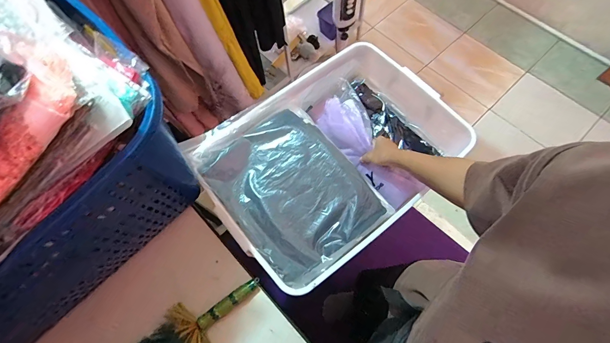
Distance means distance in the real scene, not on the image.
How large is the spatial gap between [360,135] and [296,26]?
3.703 feet

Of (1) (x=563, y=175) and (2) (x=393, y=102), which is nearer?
(1) (x=563, y=175)

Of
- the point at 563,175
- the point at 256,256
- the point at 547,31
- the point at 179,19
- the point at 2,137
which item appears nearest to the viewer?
the point at 563,175

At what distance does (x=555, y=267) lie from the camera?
0.221m

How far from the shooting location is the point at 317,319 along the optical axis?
1.163 m

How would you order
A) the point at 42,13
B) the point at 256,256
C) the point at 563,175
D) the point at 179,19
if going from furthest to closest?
the point at 179,19 → the point at 256,256 → the point at 42,13 → the point at 563,175

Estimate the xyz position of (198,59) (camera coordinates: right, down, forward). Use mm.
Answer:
(-314, -330, 885)

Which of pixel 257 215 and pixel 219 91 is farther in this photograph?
pixel 219 91

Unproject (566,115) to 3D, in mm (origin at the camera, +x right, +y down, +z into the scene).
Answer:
(1224, -261, 1403)

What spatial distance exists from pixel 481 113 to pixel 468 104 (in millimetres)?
82

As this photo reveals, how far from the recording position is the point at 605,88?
1.451 metres

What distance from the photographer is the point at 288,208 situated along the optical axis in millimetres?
619

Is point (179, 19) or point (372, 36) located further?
point (372, 36)

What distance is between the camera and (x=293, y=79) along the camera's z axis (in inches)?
59.47

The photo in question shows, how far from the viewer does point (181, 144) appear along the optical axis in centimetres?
62.7

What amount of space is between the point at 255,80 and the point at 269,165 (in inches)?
25.48

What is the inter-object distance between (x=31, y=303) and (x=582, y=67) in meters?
2.256

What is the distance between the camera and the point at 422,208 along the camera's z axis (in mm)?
1323

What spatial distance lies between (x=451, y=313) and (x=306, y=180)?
0.390 meters

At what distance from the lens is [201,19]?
2.683 ft

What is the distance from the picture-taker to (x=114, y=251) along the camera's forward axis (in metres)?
0.487

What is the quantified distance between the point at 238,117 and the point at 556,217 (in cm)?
57.4

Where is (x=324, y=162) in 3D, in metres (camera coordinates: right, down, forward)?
(0.042, -0.020, 0.639)
